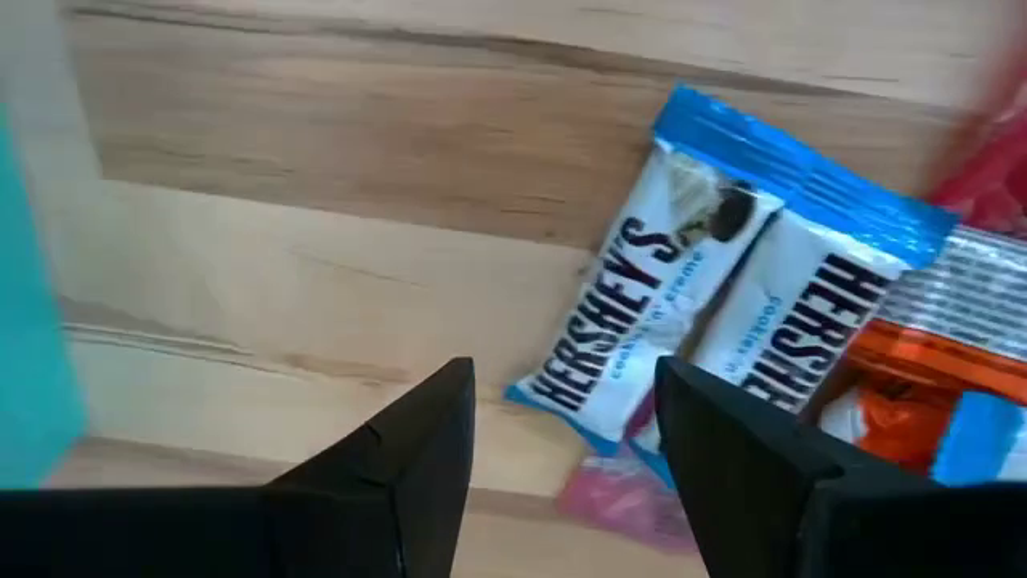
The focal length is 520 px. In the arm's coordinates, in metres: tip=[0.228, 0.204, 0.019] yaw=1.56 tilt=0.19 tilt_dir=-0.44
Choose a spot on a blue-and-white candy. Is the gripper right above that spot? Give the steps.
Blue-and-white candy: pixel (617, 345)
Going straight down, the gripper lands at: (573, 316)
Offset right in the picture ≈ 0.011 m
Offset up in the picture ≈ -0.007 m
Picture right, in the arm's axes = (cos(yaw), sin(yaw)) = (cos(1.56), sin(1.56)) = (0.011, 1.000)
Picture up, in the arm's axes = (-sin(yaw), cos(yaw)) = (-1.000, 0.011)
Move = offset right × picture right + offset up × picture up = 0.011 × (0.011, 1.000) + (-0.007) × (-1.000, 0.011) = (0.007, 0.011) m
Target = tip + move = (0.228, 0.204) + (0.007, 0.011) = (0.235, 0.215) m
Distance to move = √(0.007² + 0.011²) = 0.013 m
Lined up (within 0.02 m)? 0.013 < 0.02, so yes
